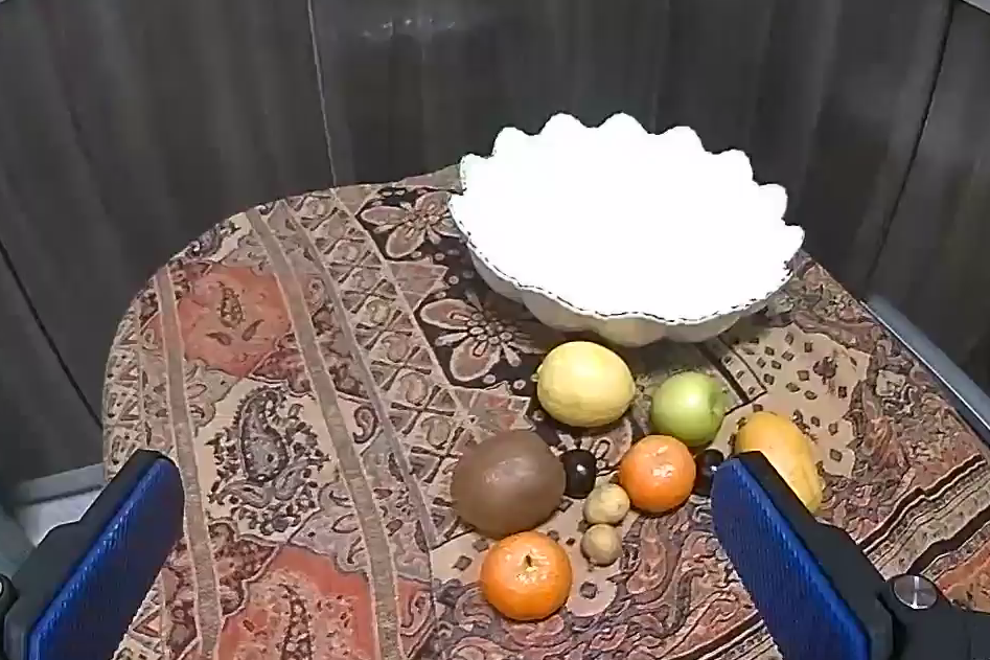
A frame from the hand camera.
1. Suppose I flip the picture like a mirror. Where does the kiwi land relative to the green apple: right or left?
Right.
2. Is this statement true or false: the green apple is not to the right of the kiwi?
False.
